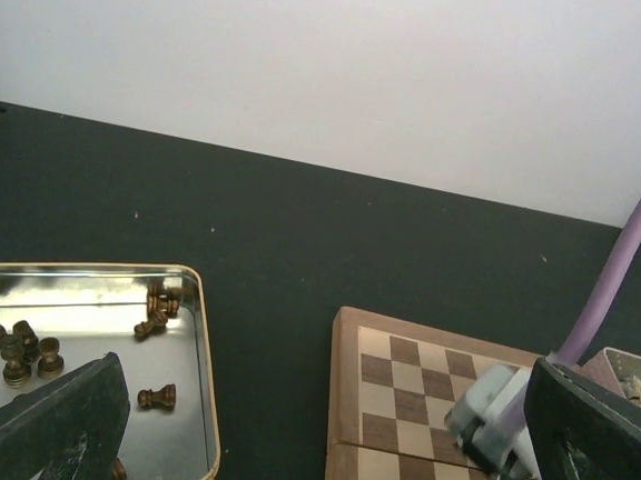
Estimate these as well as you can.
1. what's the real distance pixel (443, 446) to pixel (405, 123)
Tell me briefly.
Around 48.9 centimetres.
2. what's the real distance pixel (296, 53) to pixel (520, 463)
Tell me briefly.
Around 56.3 centimetres.
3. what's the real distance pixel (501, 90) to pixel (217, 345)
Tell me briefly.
Around 57.1 centimetres.
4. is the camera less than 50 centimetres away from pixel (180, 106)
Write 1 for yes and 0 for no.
0
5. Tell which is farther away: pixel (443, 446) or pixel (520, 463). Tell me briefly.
Pixel (443, 446), it's more distant.
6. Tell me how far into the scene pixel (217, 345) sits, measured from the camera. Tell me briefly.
It's roughly 39.8 centimetres from the lens.
